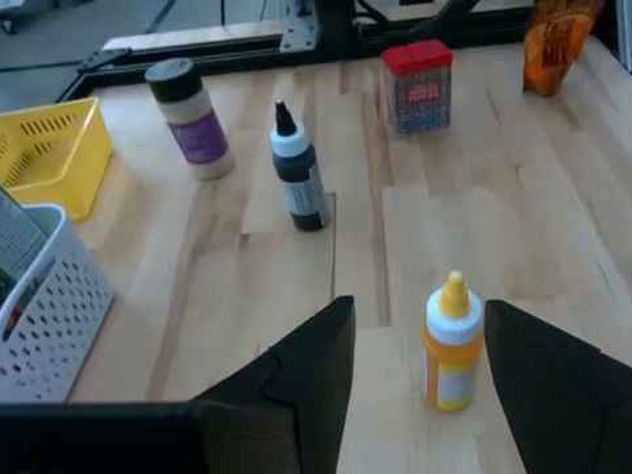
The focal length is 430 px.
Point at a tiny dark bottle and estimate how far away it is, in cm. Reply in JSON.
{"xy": [294, 156], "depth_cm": 32.6}
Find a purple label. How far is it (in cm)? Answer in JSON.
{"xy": [200, 138], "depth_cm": 41.3}
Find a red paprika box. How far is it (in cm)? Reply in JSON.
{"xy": [418, 63], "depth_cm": 41.7}
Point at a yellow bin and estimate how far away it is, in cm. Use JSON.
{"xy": [40, 150], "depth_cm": 48.7}
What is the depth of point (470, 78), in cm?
54.1
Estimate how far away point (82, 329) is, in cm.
30.6
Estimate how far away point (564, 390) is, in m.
0.068
